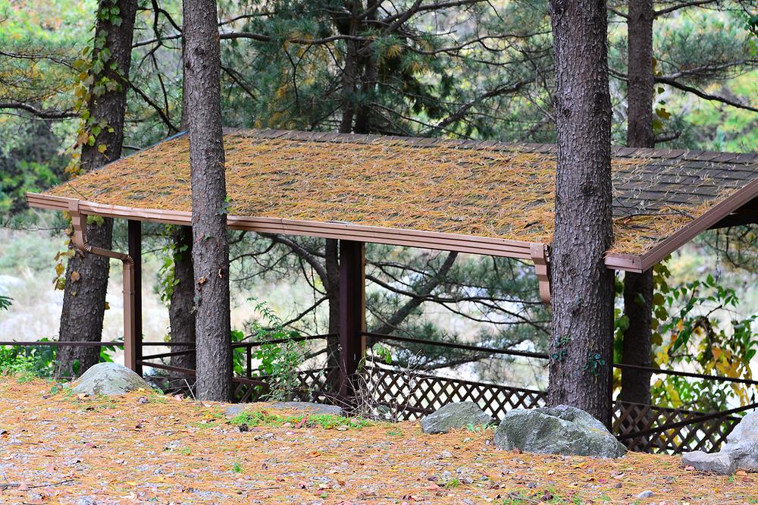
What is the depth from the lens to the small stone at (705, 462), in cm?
1052.3
